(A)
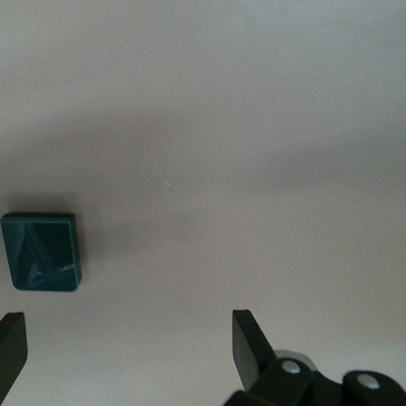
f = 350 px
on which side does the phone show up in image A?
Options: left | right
left

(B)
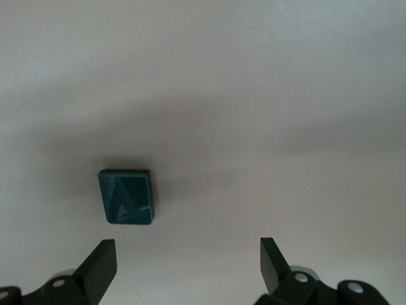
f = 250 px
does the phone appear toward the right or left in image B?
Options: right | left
left

